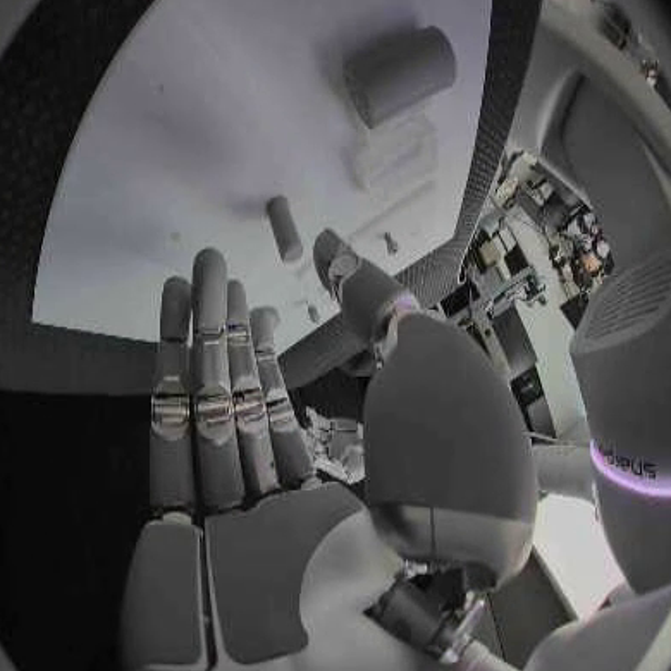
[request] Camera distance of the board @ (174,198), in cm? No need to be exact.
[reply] About 11 centimetres.
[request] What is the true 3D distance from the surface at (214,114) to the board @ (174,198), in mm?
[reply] About 47 millimetres.
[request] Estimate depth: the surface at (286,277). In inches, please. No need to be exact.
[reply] About 10 inches.
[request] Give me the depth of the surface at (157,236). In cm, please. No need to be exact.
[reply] About 12 centimetres.
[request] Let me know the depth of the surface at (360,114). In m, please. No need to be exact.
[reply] About 0.12 metres.
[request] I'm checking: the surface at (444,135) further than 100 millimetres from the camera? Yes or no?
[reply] Yes.
